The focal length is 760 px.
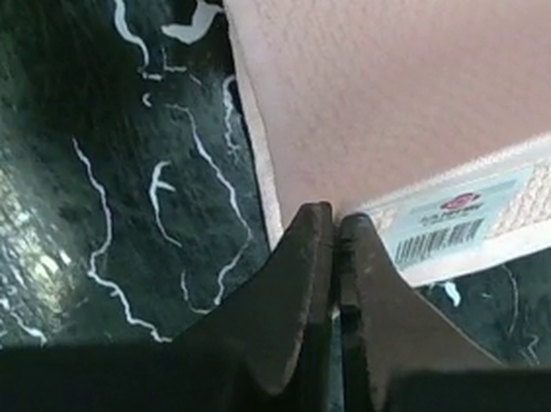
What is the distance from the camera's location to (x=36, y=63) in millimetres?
208

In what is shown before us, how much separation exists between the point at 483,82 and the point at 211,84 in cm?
7.8

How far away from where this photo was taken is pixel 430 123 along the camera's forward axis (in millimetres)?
204

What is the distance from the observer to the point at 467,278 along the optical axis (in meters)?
0.27

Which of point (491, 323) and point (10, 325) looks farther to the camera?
point (491, 323)

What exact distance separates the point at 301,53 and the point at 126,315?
3.85 inches

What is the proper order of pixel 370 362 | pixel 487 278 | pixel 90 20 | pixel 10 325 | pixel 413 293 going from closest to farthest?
pixel 370 362, pixel 413 293, pixel 90 20, pixel 10 325, pixel 487 278

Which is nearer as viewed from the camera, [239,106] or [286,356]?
[286,356]

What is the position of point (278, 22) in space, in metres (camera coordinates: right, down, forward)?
(0.001, -0.051, 0.208)

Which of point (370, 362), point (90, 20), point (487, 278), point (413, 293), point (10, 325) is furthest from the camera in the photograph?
point (487, 278)

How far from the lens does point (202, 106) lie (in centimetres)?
22.4

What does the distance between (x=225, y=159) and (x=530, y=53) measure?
0.310 ft

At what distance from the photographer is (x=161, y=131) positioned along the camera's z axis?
0.22 metres

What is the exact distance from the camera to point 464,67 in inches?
8.14

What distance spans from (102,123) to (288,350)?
0.15 m

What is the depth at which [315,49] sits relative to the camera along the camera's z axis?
20.9cm

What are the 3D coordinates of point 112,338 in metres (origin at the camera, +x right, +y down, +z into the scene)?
(-0.050, 0.040, 0.245)

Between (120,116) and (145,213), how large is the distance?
31 millimetres

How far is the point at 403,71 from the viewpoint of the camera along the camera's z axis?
208mm

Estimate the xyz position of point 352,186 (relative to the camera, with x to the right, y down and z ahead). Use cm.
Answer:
(2.1, -0.5, 20.5)

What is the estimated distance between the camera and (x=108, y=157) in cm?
22.3

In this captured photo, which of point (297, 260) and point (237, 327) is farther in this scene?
point (297, 260)

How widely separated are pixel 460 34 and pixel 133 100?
94 mm
